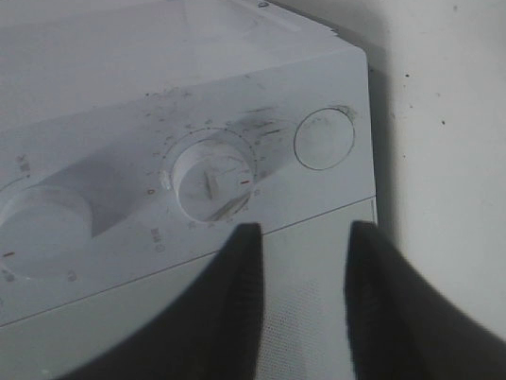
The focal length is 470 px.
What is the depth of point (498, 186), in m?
0.20
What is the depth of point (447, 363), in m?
0.06
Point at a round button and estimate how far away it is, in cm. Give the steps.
Location: (324, 141)
Opposite edges: (301, 162), (347, 116)
Span in the image = sqrt((347 - 301)^2 + (162 - 116)^2) = 65 px
Actual span ≈ 3.5 cm
Depth = focal length * actual span / span in the image = 470 * 3.5 / 65 = 25.3 cm
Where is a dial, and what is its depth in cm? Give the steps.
Location: (212, 176)
Opposite edges: (193, 144), (229, 215)
Span in the image = sqrt((229 - 193)^2 + (215 - 144)^2) = 80 px
Actual span ≈ 3.8 cm
Depth = focal length * actual span / span in the image = 470 * 3.8 / 80 = 22.3 cm
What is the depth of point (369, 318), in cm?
9.0
